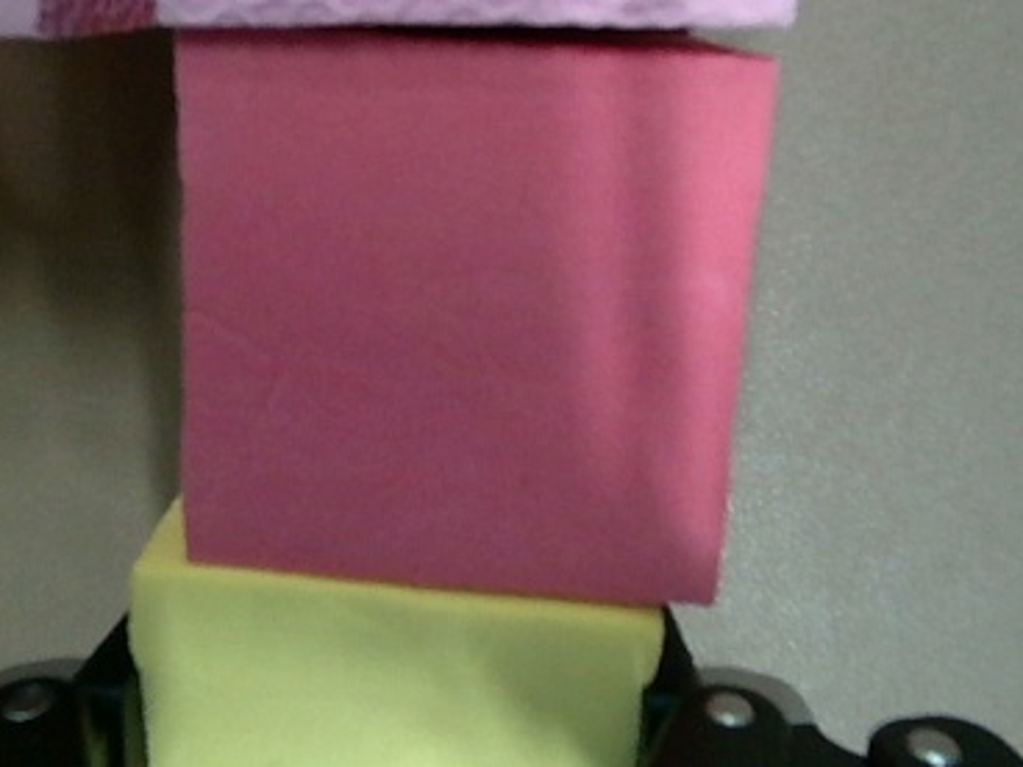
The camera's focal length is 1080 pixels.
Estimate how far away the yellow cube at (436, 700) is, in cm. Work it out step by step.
Actual span ≈ 5.6 cm
Opposite edges: (143, 695), (641, 704)
Span in the image = √((641 − 143)² + (704 − 695)²) = 498 px
Depth = focal length × actual span / span in the image = 1080 × 5.6 / 498 = 12.1 cm
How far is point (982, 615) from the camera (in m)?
0.180
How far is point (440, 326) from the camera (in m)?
0.110
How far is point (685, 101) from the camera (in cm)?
10.2
